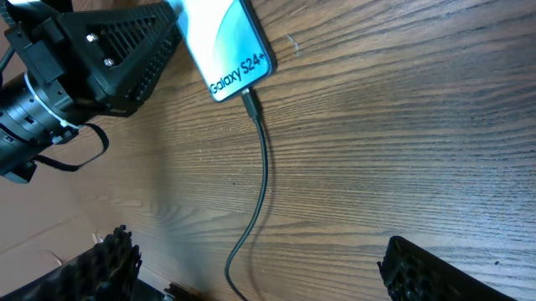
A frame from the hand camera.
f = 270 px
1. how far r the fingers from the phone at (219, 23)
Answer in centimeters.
17.6 cm.
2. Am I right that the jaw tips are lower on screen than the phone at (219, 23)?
Yes.
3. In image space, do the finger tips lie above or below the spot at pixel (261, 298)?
Above.
